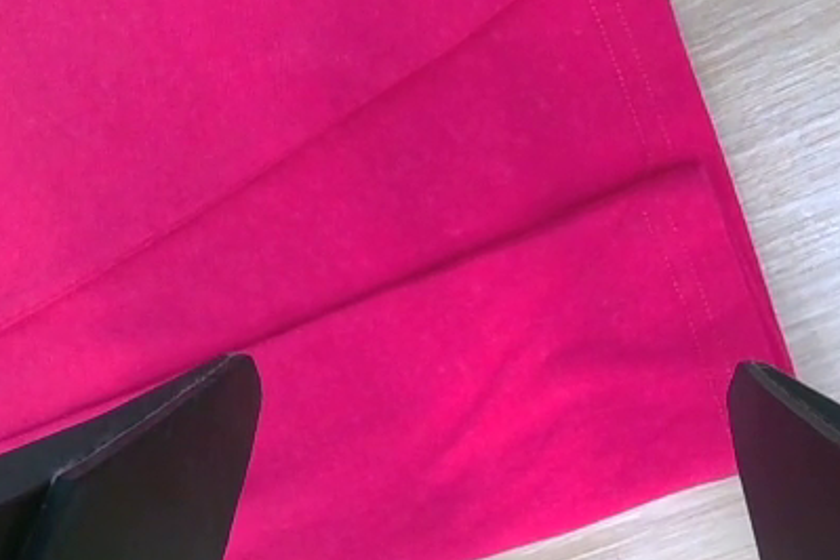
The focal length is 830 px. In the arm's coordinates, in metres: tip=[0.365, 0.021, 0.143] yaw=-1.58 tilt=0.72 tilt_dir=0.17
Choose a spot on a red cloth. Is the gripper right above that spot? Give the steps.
Red cloth: pixel (337, 100)
Where the gripper would land: (553, 271)
Error right in the picture ≈ -0.071 m
Error up in the picture ≈ 0.054 m
Picture right, in the arm's axes = (cos(yaw), sin(yaw)) = (cos(-1.58), sin(-1.58)) = (-0.009, -1.000)
Picture up, in the arm's axes = (-sin(yaw), cos(yaw)) = (1.000, -0.009)
Move = error right × picture right + error up × picture up = -0.071 × (-0.009, -1.000) + 0.054 × (1.000, -0.009) = (0.055, 0.071) m
Target = tip + move = (0.365, 0.021) + (0.055, 0.071) = (0.420, 0.092) m
Length of the move = √(0.055² + 0.071²) = 0.090 m
Lined up (within 0.02 m)? 0.090 ≥ 0.02, so no
